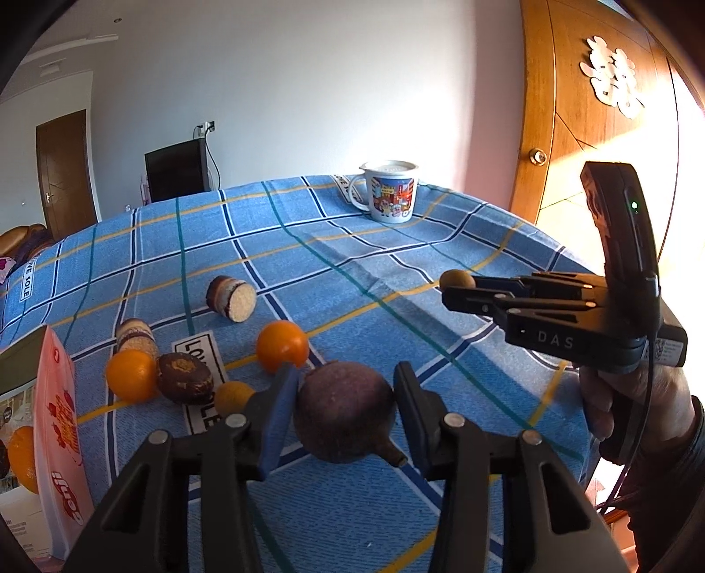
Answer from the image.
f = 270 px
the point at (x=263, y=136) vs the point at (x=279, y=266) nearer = The point at (x=279, y=266).
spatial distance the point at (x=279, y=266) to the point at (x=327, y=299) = 3.5 inches.
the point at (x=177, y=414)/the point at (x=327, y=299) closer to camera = The point at (x=177, y=414).
